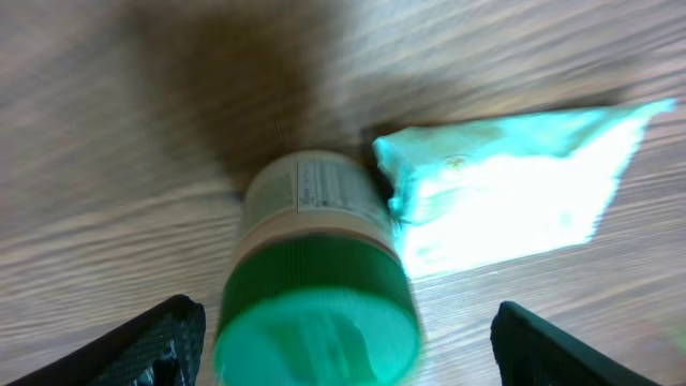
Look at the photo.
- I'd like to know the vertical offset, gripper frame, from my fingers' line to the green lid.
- Down 2mm.
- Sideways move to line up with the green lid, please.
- Left 6mm.
